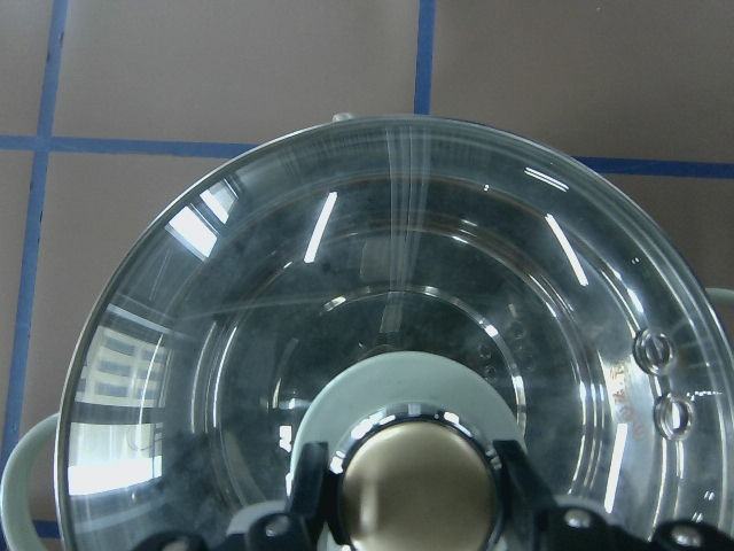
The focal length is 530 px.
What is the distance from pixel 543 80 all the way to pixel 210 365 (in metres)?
0.264

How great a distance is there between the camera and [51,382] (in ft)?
1.068

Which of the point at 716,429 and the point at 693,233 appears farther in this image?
the point at 693,233

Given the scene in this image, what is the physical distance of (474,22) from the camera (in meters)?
0.343

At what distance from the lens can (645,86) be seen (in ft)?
1.101

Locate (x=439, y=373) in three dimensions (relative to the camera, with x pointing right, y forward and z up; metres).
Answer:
(0.021, 0.166, -0.032)

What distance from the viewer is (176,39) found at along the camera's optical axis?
1.137 feet

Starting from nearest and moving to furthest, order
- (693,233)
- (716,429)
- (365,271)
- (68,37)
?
(716,429) → (365,271) → (693,233) → (68,37)

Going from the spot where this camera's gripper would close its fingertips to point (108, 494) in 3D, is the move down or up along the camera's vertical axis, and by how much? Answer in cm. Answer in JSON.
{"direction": "down", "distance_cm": 2.1}

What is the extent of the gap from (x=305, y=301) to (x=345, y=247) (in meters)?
0.032

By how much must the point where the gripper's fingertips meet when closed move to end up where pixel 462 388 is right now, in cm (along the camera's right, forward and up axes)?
(1.7, 0.5, 2.4)

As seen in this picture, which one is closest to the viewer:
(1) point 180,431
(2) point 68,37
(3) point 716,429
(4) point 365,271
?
(3) point 716,429

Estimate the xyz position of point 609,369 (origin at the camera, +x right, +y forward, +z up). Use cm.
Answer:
(10.0, 22.5, -4.1)

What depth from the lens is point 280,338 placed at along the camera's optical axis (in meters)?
0.246

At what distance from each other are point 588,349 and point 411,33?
22.9cm

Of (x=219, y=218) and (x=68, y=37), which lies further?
(x=68, y=37)

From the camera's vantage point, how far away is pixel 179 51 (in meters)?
0.346

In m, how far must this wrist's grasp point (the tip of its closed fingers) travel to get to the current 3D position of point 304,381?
0.102

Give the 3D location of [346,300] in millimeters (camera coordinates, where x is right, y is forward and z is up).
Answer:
(-13, 250, -13)

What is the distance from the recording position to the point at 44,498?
0.318 m

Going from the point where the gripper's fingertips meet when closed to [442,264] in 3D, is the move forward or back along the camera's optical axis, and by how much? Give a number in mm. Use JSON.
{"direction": "forward", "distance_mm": 82}

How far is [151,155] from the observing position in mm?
339

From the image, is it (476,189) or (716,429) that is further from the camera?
(476,189)

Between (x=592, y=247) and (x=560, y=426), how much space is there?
0.087 metres

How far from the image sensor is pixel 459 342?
0.255 m

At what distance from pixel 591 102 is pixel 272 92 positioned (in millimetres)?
203

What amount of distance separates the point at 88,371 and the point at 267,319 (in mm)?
76
